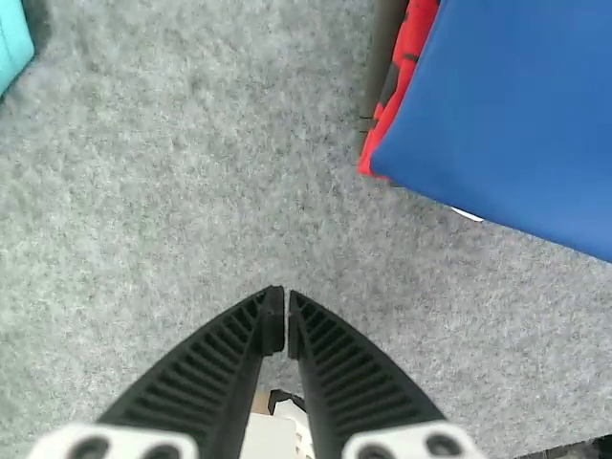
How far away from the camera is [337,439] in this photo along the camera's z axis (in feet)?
0.26

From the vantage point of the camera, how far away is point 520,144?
0.15 meters

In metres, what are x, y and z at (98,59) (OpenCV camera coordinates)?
(-0.106, -0.083, 0.212)

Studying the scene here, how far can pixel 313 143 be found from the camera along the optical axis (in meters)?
0.22

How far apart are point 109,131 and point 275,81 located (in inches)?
3.51

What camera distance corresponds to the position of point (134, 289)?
0.807 ft

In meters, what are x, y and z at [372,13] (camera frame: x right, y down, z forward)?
(0.027, -0.103, 0.207)

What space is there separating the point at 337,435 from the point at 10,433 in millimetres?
292

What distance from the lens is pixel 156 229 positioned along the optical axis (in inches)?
9.30

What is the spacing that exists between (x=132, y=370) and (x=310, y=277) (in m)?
0.12

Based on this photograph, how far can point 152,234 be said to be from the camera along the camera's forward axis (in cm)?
23.7

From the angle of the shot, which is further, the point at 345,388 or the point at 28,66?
the point at 28,66

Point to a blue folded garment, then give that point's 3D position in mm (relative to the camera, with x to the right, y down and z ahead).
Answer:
(516, 105), at (69, -43, 149)

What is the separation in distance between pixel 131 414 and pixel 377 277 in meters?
0.18

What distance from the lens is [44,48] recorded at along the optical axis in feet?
0.69

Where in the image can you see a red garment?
(394, 90)

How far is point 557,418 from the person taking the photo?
0.895 ft

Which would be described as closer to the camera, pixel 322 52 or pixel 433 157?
pixel 433 157

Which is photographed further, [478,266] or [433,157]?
[478,266]
